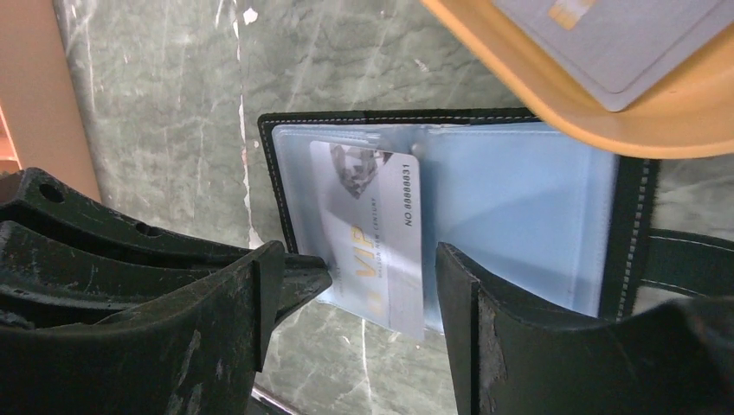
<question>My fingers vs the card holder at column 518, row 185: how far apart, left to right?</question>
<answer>right by 0.056 metres</answer>
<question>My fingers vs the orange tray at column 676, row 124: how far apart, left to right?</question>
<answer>right by 0.082 metres</answer>
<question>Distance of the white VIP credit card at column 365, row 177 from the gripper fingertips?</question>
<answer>around 0.030 metres</answer>
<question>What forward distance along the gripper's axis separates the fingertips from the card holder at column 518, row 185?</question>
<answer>around 0.008 metres</answer>
